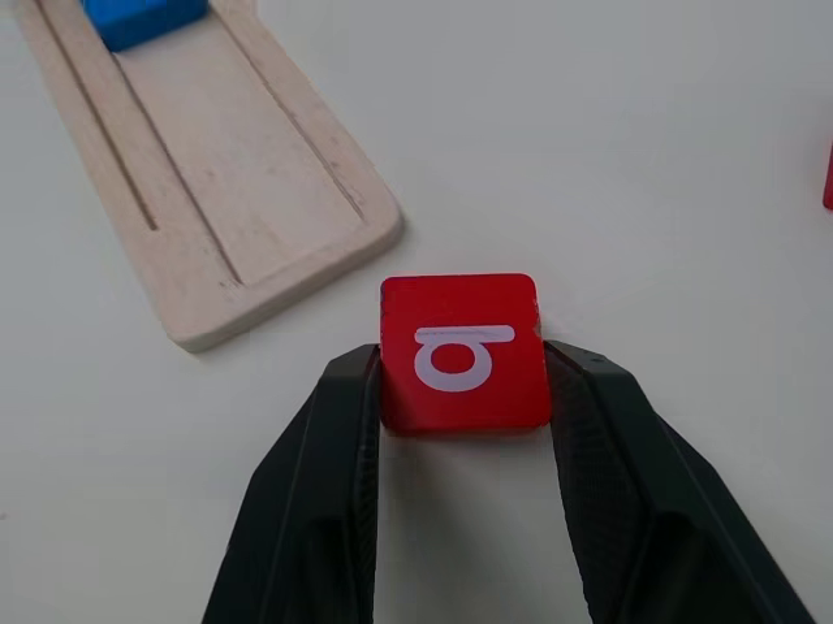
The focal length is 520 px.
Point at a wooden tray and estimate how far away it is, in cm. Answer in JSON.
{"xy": [241, 198], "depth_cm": 12.8}
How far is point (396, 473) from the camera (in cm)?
10.5
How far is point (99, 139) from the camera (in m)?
0.13
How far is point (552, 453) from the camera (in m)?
0.11
